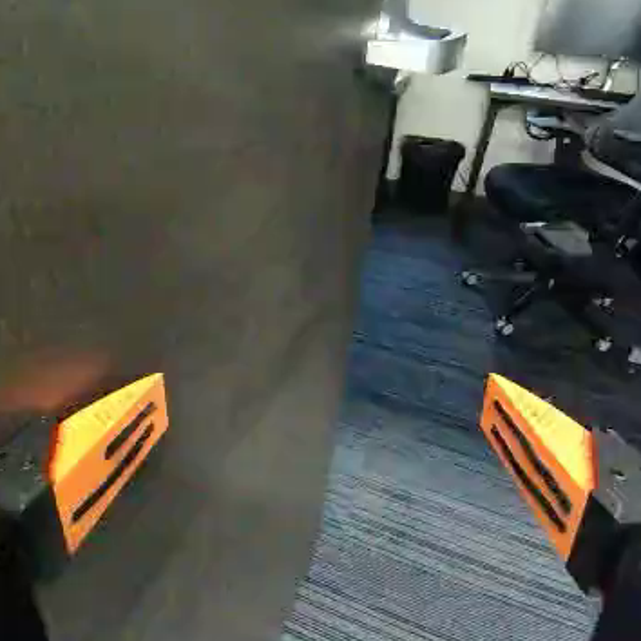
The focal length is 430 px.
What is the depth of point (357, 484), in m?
1.11
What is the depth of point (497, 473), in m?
1.17
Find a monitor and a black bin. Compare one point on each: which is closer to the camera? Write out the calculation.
Monitor: pixel (603, 11), depth ~ 204.3 cm
Black bin: pixel (426, 172), depth ~ 259.5 cm
Depths: 204.3 < 259.5
Closer: monitor
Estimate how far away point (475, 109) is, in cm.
255.2
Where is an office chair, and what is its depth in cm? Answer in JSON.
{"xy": [621, 154], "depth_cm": 147.5}
